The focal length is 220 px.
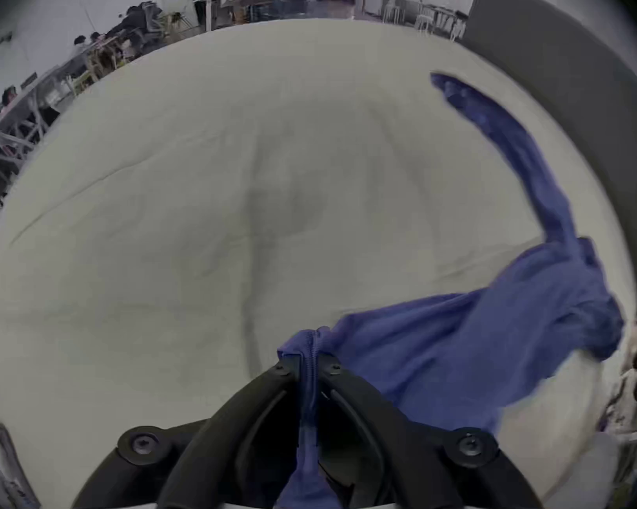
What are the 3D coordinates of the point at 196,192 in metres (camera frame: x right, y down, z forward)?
(-0.111, -0.058, 0.179)

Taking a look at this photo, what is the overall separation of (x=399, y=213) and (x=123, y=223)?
26.4 cm

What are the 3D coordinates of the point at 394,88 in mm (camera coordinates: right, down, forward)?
(113, -240, 254)

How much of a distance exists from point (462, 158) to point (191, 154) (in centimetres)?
30.1

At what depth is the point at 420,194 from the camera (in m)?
0.195

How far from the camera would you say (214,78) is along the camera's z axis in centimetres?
25.2

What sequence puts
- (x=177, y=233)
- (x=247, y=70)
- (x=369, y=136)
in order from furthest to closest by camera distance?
(x=247, y=70) → (x=369, y=136) → (x=177, y=233)

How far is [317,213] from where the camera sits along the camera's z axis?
185 millimetres

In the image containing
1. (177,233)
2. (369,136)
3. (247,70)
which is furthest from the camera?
(247,70)

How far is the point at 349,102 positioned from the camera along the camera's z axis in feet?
0.754

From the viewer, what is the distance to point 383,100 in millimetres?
238

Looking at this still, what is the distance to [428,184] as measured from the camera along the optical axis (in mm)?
198

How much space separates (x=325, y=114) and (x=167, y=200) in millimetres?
190

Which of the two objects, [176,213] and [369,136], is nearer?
[176,213]

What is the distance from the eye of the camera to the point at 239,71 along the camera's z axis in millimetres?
261

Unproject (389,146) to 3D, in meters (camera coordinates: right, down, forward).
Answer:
(0.075, -0.112, 0.208)

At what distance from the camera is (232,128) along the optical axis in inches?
8.04

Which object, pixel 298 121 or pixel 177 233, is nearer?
pixel 177 233

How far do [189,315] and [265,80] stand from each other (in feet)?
1.009

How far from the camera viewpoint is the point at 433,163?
8.11 inches

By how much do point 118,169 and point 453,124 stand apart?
0.431 meters

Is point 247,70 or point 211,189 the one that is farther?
point 247,70

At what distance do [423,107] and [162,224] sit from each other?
13.51 inches
